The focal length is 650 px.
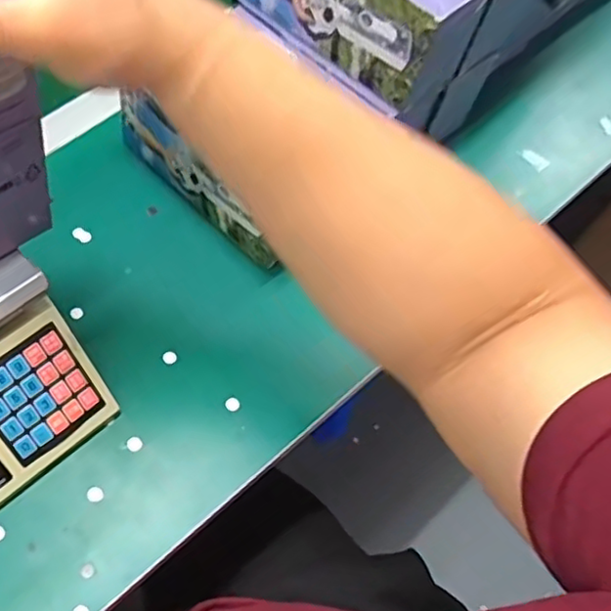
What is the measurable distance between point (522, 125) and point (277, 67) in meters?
0.464

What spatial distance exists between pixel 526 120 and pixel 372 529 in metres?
0.443

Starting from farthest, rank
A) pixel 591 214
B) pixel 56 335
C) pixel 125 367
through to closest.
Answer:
pixel 591 214 → pixel 125 367 → pixel 56 335

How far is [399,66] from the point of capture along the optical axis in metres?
0.542

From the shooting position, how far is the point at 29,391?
0.415m

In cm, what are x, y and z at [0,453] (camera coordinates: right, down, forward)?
(-20.9, 10.0, 40.4)

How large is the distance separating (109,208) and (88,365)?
0.181 meters

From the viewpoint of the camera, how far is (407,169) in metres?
0.361

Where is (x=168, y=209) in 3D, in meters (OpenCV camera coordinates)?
(-0.125, -0.083, 0.578)

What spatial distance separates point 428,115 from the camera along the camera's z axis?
24.20 inches

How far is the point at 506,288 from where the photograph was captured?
0.360 meters

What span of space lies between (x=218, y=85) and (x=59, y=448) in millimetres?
265

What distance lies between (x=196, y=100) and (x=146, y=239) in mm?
245

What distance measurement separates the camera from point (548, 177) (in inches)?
27.99

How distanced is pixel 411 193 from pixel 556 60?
0.491 meters

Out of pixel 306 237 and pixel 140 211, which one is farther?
pixel 140 211

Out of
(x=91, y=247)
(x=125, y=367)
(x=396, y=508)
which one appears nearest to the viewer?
(x=125, y=367)

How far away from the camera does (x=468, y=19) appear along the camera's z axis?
0.538m

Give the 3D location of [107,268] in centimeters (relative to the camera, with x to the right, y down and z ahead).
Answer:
(-16.9, -3.1, 53.5)

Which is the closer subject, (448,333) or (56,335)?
(448,333)

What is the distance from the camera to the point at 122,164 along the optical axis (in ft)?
1.949

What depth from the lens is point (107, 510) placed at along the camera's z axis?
1.396 ft

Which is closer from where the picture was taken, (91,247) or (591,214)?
(91,247)
